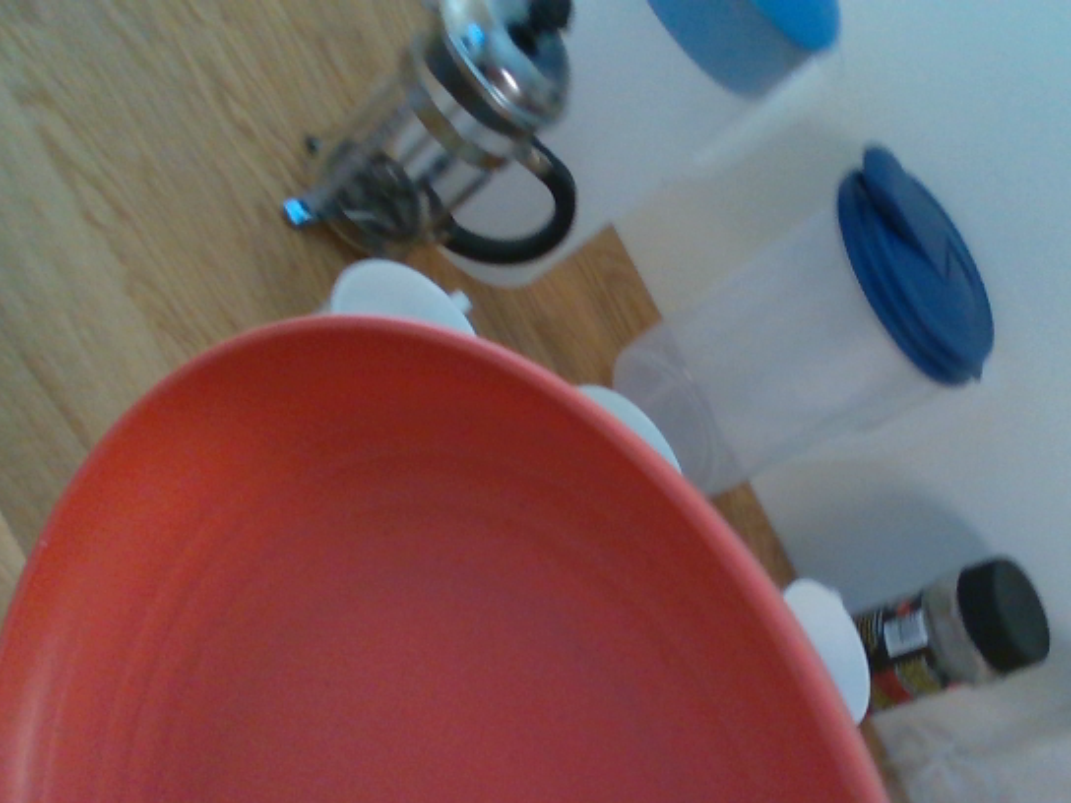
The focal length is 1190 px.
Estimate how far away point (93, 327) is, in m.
0.525
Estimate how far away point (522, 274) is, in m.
0.727
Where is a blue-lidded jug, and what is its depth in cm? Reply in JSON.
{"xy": [835, 335], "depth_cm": 64.3}
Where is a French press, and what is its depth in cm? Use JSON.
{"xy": [449, 117], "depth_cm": 56.2}
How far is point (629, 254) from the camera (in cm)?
83.8
